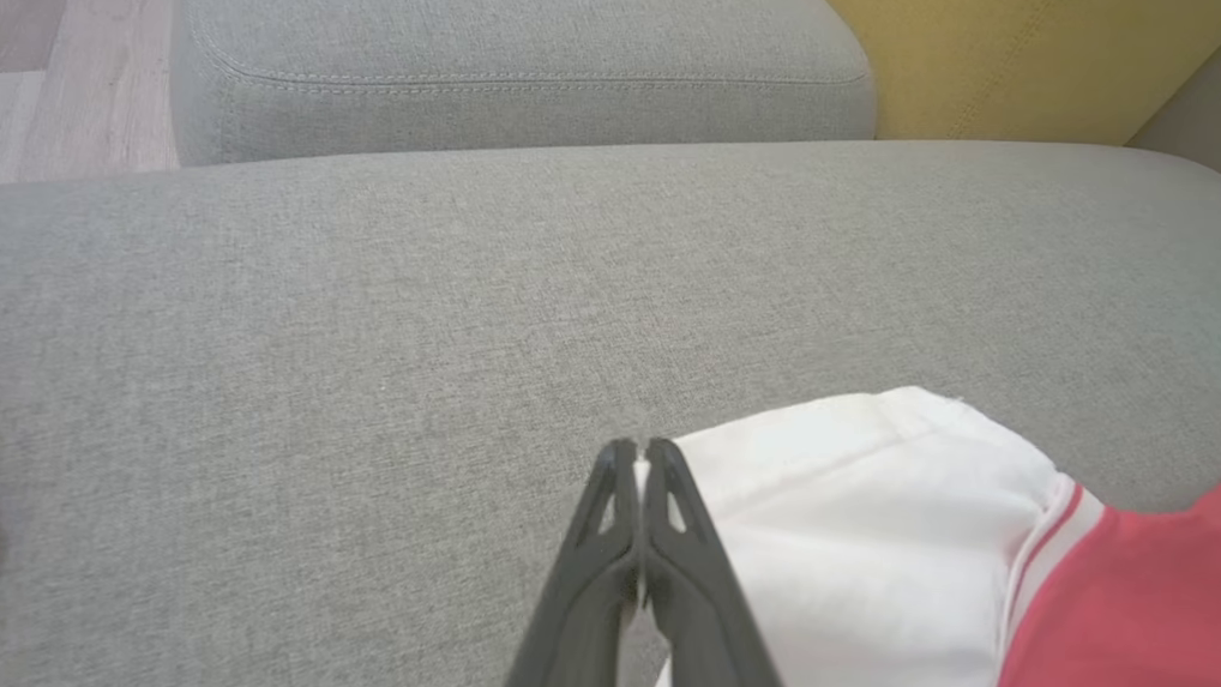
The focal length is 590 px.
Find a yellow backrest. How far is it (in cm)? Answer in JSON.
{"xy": [1029, 42], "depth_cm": 47.3}
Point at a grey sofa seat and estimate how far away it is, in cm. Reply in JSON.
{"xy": [395, 48], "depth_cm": 36.1}
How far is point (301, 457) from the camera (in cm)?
17.2
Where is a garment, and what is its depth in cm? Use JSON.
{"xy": [1179, 681], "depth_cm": 18.3}
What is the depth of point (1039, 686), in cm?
17.3
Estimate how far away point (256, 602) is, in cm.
14.8
